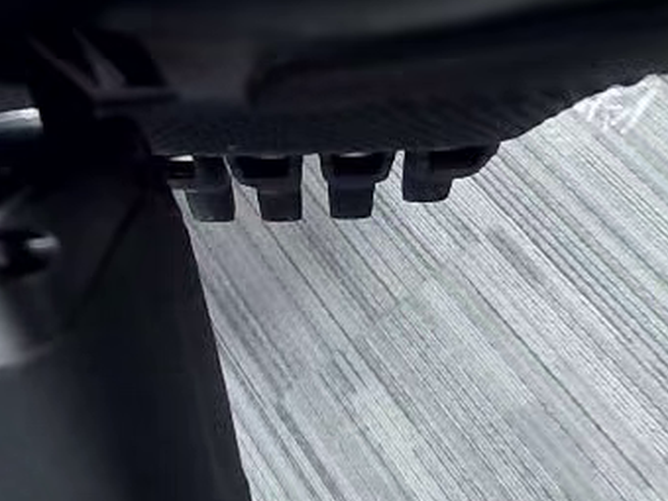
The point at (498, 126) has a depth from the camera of 8.1 centimeters.
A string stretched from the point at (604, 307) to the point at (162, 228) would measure 57.0 centimeters.
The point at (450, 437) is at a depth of 56.9 centimeters.
